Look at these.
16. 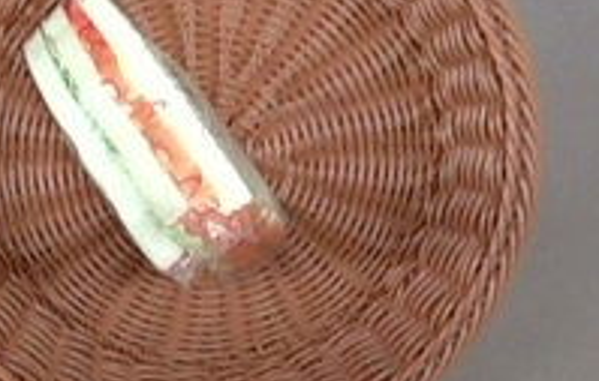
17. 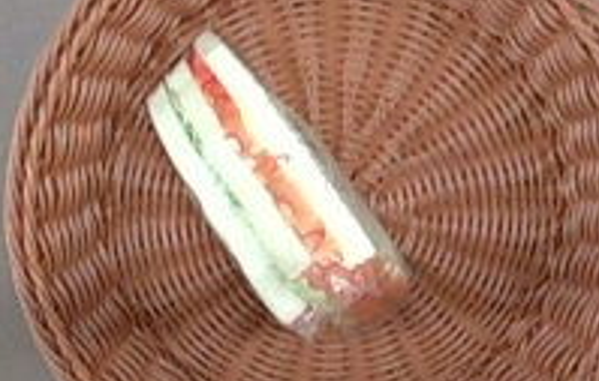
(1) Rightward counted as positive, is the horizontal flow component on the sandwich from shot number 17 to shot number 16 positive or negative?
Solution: negative
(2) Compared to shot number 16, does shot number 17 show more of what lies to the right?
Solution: no
